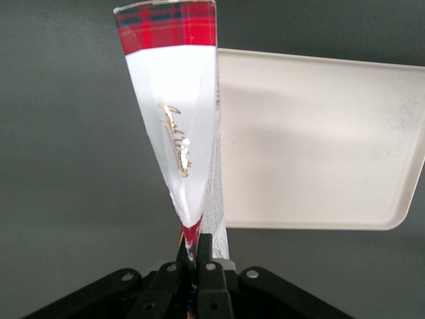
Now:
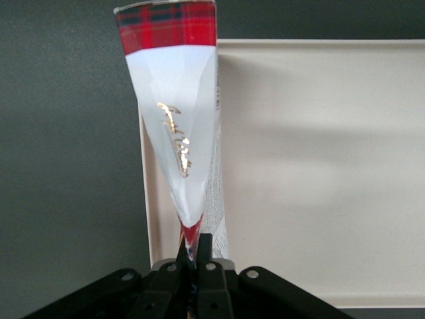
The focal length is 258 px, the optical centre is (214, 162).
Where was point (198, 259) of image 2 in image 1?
on the gripper
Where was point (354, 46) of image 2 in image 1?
[323, 61]
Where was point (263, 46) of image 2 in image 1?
[269, 56]
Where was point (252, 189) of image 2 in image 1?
[254, 147]
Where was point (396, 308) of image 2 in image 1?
[338, 231]
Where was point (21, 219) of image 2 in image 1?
[98, 160]
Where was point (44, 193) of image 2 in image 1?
[116, 142]
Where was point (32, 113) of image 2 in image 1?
[116, 87]
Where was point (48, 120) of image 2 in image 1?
[126, 93]
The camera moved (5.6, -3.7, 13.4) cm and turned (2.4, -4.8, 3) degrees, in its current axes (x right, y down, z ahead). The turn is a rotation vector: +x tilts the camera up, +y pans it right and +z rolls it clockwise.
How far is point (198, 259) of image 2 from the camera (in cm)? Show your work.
Match in image 1: it moves with the camera, so can't triangulate
Depth ≈ 12.7 cm
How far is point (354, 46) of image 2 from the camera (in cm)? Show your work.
Match in image 1: (323, 61)
Lens distortion: small
Corrected for the turn = (323, 61) rotated by (-2.4, 4.8, -3) degrees = (342, 63)
Parallax in y = 63 - 46 = 17 px
Pixels from centre = 63 - 162 = -99 px
Depth = (focal length · move down - pixels from centre · move ahead) / parallax = (258 · (-3.7) - (-99) · 13.4) / 17 = (-954.6 - (-1326.6)) / 17 = 372 / 17 = 21.9 cm
